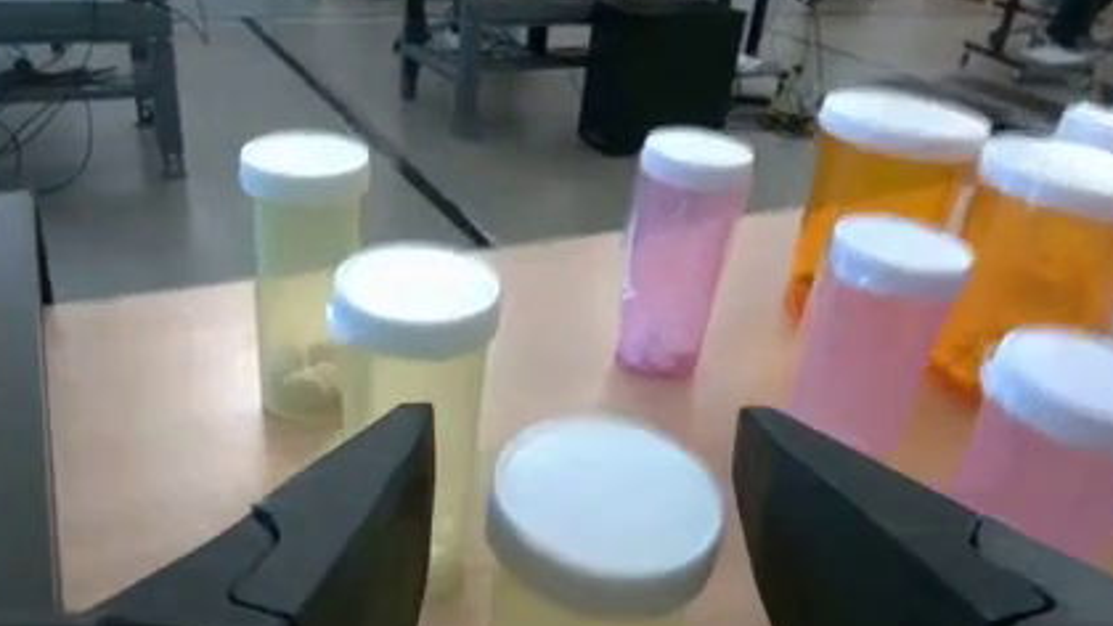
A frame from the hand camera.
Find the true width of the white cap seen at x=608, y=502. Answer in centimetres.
~2.7 centimetres.
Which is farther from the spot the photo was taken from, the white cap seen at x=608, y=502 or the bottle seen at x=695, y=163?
The bottle.
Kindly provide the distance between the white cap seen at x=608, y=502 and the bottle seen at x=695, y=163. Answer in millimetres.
~128 millimetres.
